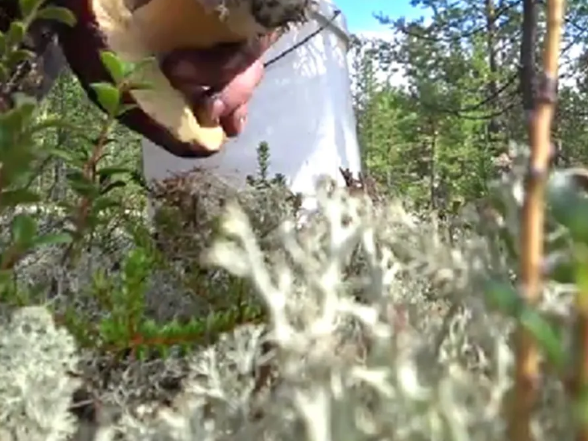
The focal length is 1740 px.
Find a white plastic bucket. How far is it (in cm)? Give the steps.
Pixel: (290, 113)
Edge pixels: (150, 181), (349, 51)
Apparent span = sqrt((349 - 150)**2 + (181 - 51)**2) = 238 px
Physical span ~ 20.4 cm
Depth = focal length * physical span / apparent span = 1740 * 20.4 / 238 = 149.1 cm
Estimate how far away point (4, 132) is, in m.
0.53
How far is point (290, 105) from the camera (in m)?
1.48
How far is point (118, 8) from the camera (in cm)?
80.6
